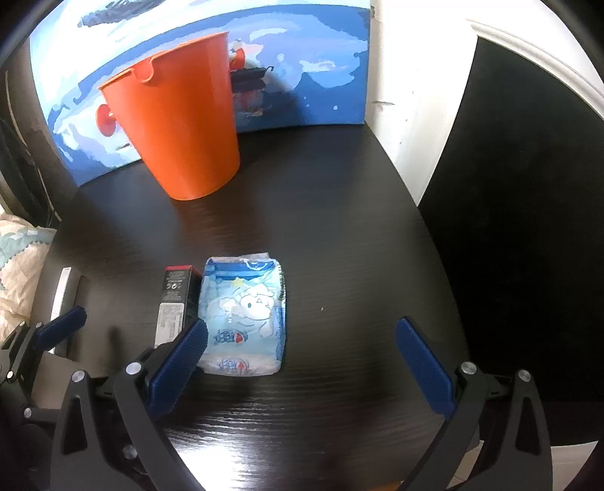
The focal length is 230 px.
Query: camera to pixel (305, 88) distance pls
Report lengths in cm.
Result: 22.5
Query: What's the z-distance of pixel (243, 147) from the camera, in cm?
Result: 24.9
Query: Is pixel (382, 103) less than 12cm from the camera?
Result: Nope
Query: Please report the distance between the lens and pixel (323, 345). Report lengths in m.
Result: 0.138
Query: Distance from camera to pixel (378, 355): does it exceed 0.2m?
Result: Nope
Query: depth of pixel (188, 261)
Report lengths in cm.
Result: 17.2
